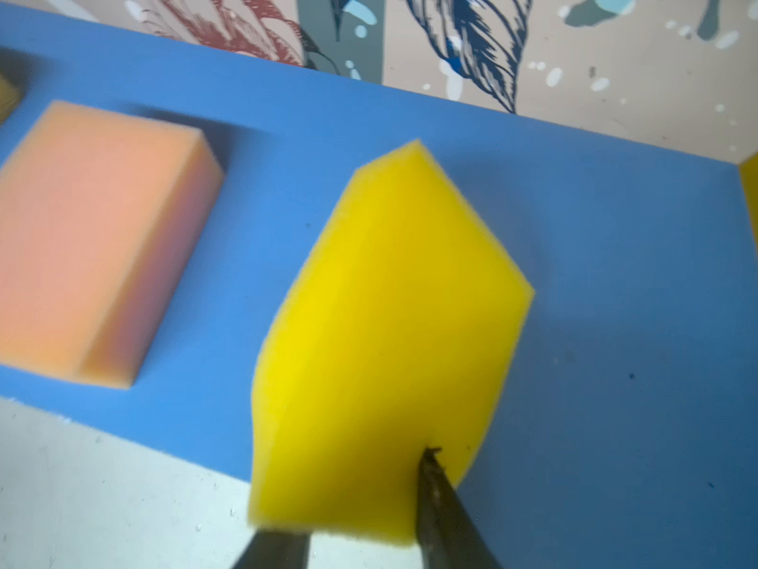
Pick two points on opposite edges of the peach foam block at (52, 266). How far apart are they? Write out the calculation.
Real size ≈ 10.0 cm
Edges: (8, 365), (121, 114)
Size in the image = √((121 - 8)² + (365 - 114)²) = 275 px
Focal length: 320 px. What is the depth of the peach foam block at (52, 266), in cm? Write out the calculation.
Distance = focal length · real size / size in the image = 320 · 10.0 / 275 = 11.6 cm
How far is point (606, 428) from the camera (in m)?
0.125
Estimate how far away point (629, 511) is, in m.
0.115
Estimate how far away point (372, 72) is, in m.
0.328
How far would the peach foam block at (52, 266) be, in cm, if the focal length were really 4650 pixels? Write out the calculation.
Distance = focal length · real size / size in the image = 4650 · 10.0 / 275 = 169.1 cm
